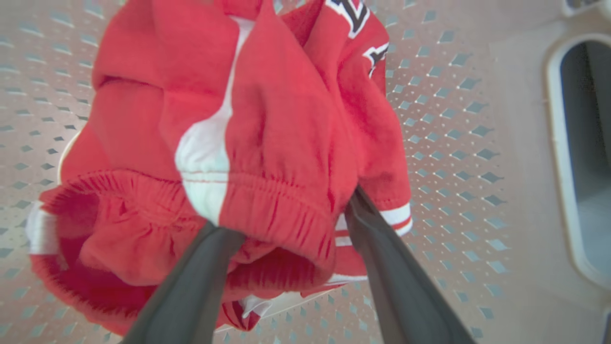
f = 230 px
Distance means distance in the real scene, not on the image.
Give me the direct distance from the spot at (481,31) to the spot at (270,92). Tell me briefly. -> Approximately 96 millimetres.
Give me the direct distance from the clothing at (277,120) to the spot at (430,116). Tell me briefly. -> Approximately 109 millimetres.
Give me the direct distance from the spot at (488,80) to the spot at (505,300). Tell me briefly. -> Approximately 113 millimetres.
Give me the direct distance from the spot at (320,141) to the spot at (290,99). Tell me briefly. -> Approximately 17 millimetres.
What depth does the camera see the spot at (270,92) at? Tell me briefly. -> The camera is 76 millimetres from the spot at (270,92).
From the camera, how far is the spot at (488,80)? Tell me briefly. -> About 105 millimetres from the camera.
What is the depth value of the clothing at (277,120)? Tell me briefly. -> Around 75 millimetres.
